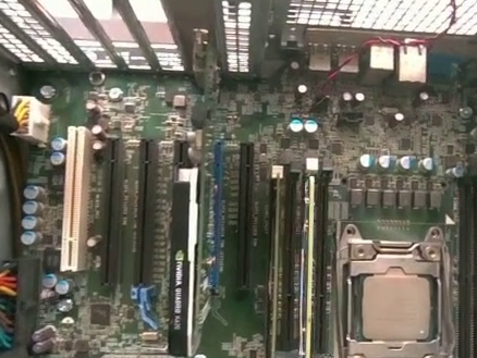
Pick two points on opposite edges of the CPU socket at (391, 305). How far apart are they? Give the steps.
Actual span ≈ 7.4 cm
Edges: (337, 305), (451, 305)
Span in pixels = 451 − 337 = 114 px
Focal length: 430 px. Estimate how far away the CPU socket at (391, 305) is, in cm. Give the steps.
Depth = focal length × actual span ÷ span in pixels = 430 × 7.4 ÷ 114 = 27.9 cm
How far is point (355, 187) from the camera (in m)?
0.280
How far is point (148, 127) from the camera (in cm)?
27.2
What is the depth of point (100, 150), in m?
0.264
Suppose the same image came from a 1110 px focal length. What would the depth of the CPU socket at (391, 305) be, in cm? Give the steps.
Depth = focal length × actual span ÷ span in pixels = 1110 × 7.4 ÷ 114 = 72.1 cm
